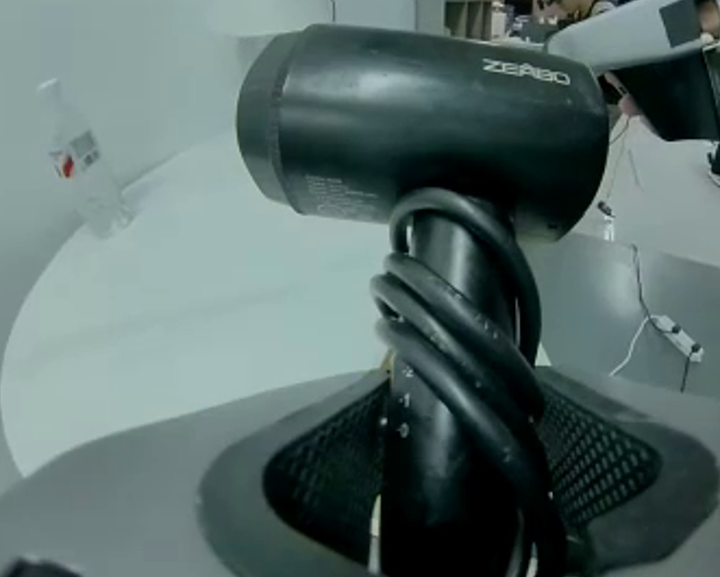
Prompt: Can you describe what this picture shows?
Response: A black hair dryer with its cord wound around its handle is held upright in front of a grey chair, with a white round table and a clear plastic bottle behind it.

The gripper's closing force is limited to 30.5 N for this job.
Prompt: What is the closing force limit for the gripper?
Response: 30.5 N

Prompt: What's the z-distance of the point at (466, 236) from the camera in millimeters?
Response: 101 mm

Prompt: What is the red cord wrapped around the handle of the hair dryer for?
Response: The cord is black, not red.

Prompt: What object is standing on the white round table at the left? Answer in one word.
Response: Bottle

